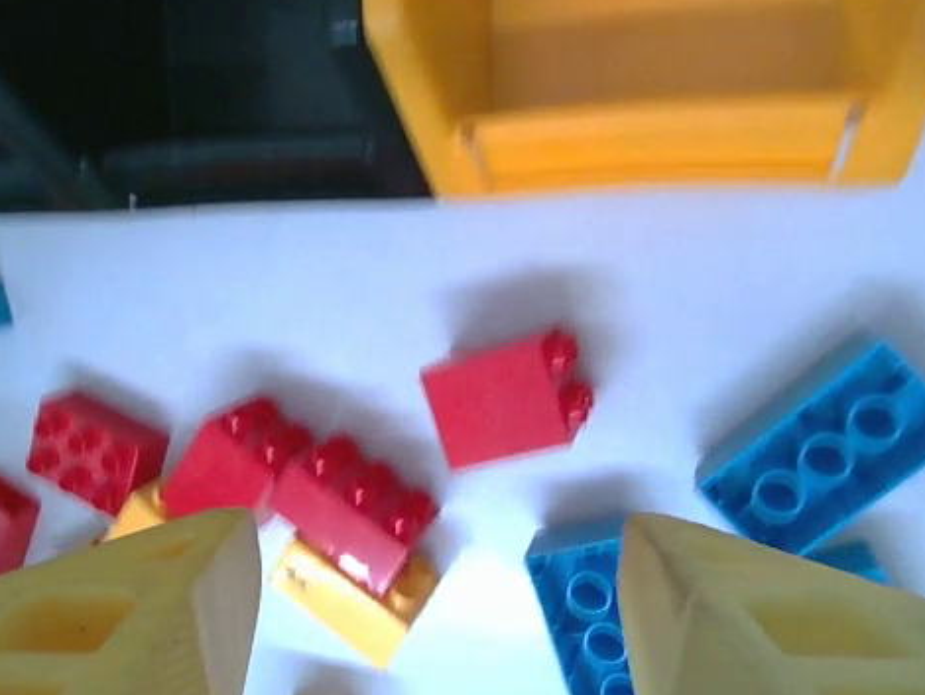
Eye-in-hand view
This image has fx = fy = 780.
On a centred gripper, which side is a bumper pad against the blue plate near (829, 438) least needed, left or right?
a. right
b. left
b
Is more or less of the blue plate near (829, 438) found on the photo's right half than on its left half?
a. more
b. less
a
